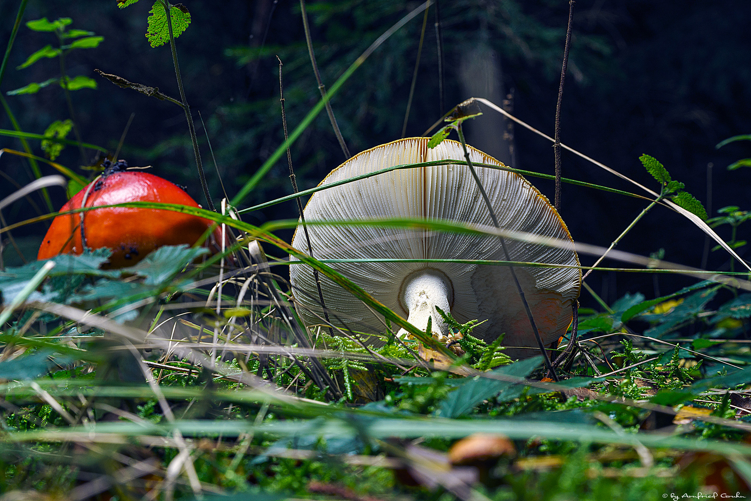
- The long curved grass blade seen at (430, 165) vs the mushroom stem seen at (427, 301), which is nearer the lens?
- the long curved grass blade
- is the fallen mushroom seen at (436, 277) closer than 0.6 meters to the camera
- yes
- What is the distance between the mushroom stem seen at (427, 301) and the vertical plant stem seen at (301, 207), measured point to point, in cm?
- 7.7 centimeters
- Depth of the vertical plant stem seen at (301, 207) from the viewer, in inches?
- 9.2 inches
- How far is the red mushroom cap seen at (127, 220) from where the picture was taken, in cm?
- 26.3 centimeters
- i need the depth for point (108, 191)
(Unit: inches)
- 10.6 inches
